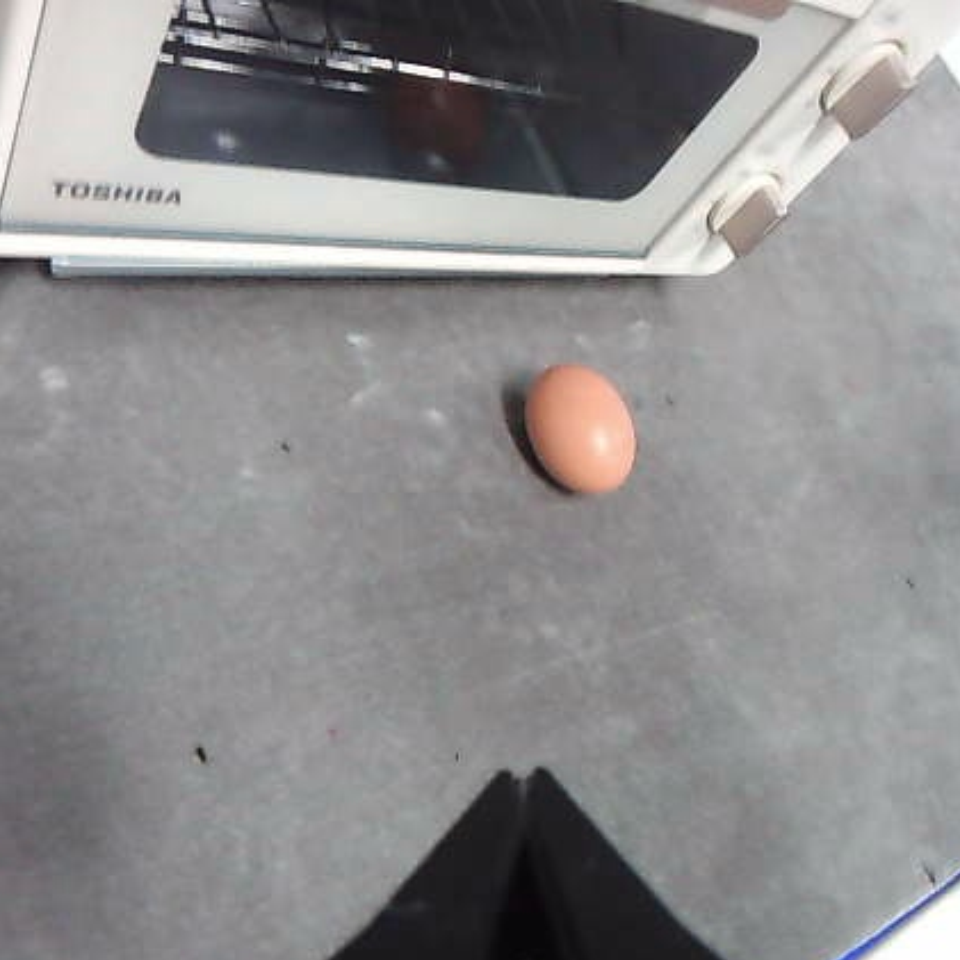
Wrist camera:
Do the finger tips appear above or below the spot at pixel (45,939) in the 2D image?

above

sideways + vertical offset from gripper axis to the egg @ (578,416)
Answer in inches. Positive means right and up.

[0.8, -1.2]

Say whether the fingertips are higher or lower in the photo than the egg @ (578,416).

lower

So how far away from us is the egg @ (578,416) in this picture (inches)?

17.3

